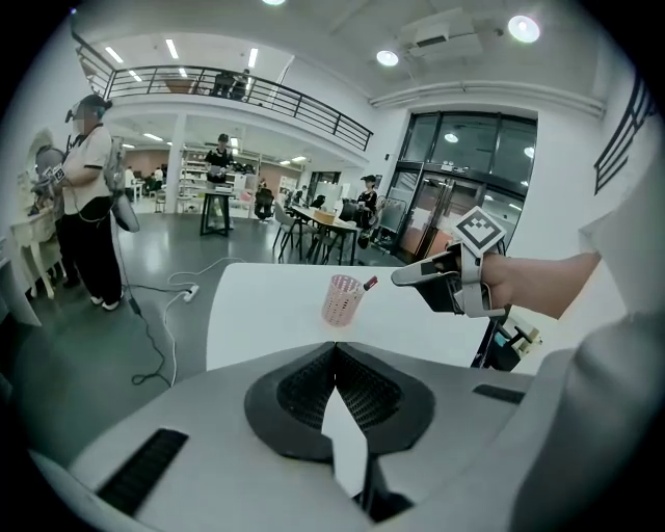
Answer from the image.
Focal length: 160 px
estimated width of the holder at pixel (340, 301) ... 0.071m.
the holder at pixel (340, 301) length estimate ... 0.128m.
